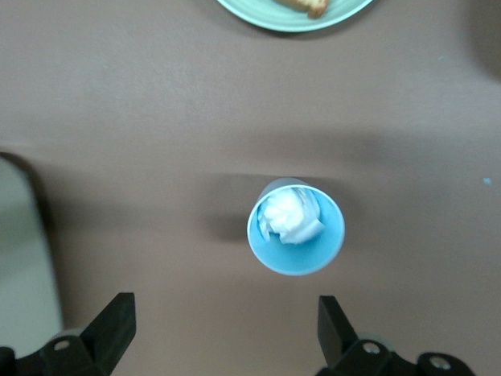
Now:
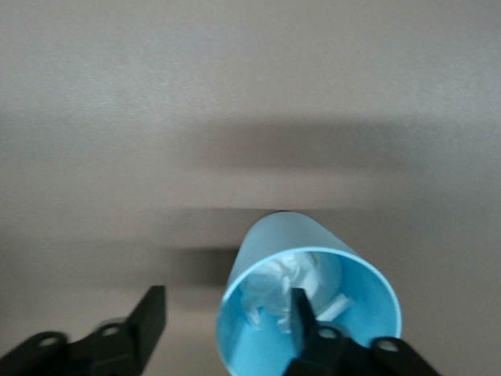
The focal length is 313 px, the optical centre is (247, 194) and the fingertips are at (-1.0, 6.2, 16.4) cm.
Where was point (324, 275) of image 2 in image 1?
[307, 210]
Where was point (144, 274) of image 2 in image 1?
[196, 216]
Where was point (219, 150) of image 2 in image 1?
[248, 138]
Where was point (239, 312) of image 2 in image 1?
[259, 232]
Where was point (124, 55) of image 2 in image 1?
[193, 79]
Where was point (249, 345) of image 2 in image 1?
[264, 248]
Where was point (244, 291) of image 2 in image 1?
[261, 219]
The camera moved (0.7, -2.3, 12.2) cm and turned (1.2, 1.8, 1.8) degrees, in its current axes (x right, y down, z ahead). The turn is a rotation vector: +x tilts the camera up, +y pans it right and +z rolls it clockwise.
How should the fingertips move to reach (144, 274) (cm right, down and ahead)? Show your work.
Same point in image 1: (196, 216)
Lens distortion: small
With the camera's turn undone = (196, 216) rotated by (-1.2, -1.8, -1.8) degrees = (187, 224)
Parallax in y = 224 - 274 = -50 px
Pixels from centre = 224 - 194 = 30 px
Depth = (focal length * move down - pixels from centre * move ahead) / parallax = (313 * (-2.3) - 30 * 12.2) / (-50) = (-719.9 - 366) / (-50) = -1085.9 / (-50) = 21.7 cm
Right of the camera = (x - centre x) * depth / focal length = (144 - 247) * 21.7 / 313 = -7.1 cm
Down from the camera = (y - centre y) * depth / focal length = (274 - 194) * 21.7 / 313 = 5.5 cm
Offset = (right, down, depth) - fingertips = (-7.1, 5.5, 21.7) - (-1.0, 6.2, 16.4) = (-6.1, -0.7, 5.3) cm
Between the fingers? no
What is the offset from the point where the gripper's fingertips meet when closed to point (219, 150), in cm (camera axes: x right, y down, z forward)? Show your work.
Same point in image 1: (248, 138)
Lens distortion: small, but the parallax is too slight for a reliable depth
Estimated depth: about 19.5 cm
Right of the camera = (x - centre x) * depth / focal length = (219 - 247) * 19.5 / 313 = -1.7 cm
Down from the camera = (y - centre y) * depth / focal length = (150 - 194) * 19.5 / 313 = -2.7 cm
Offset = (right, down, depth) - fingertips = (-1.7, -2.7, 19.5) - (-1.0, 6.2, 16.4) = (-0.7, -8.9, 3.1) cm
Between the fingers? no
